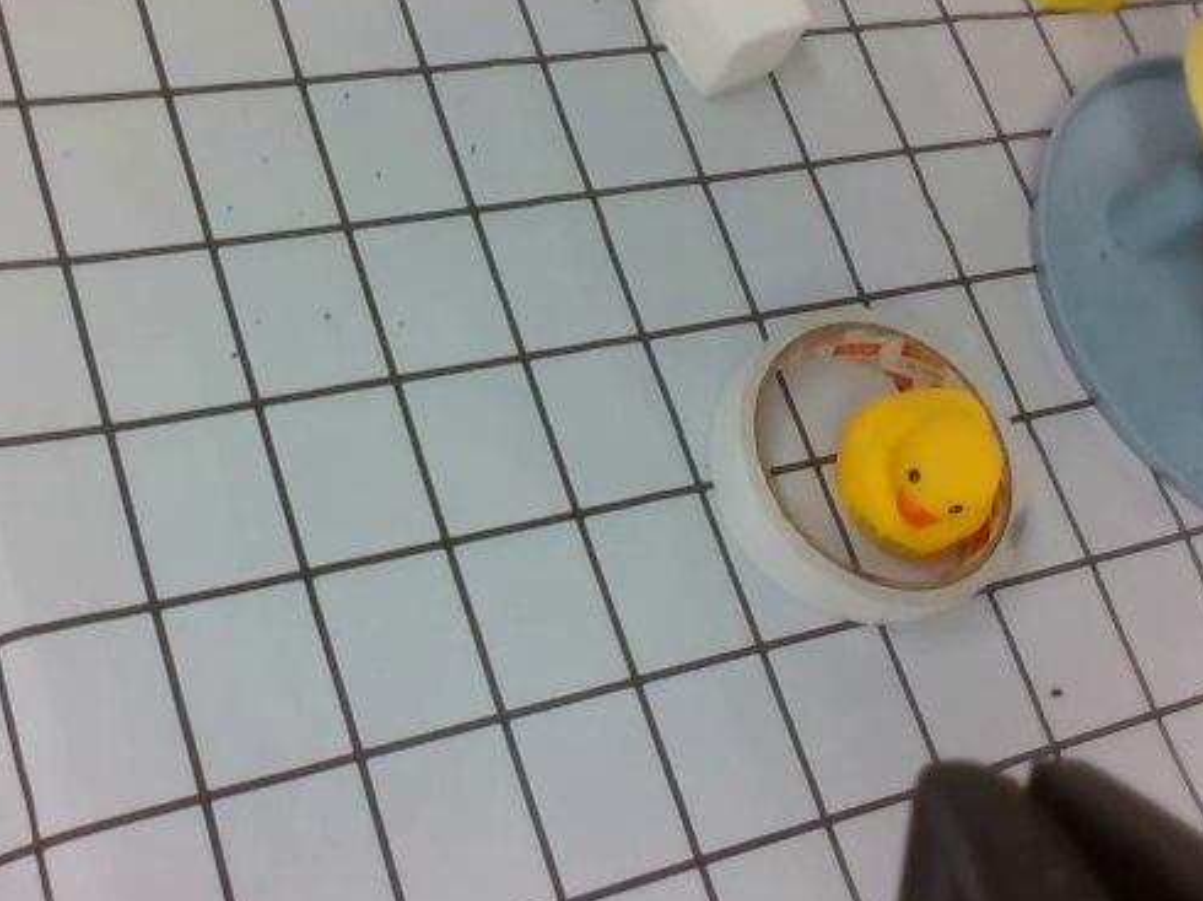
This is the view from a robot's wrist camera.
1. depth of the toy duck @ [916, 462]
15.0 in
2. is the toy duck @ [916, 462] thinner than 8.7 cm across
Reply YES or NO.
YES
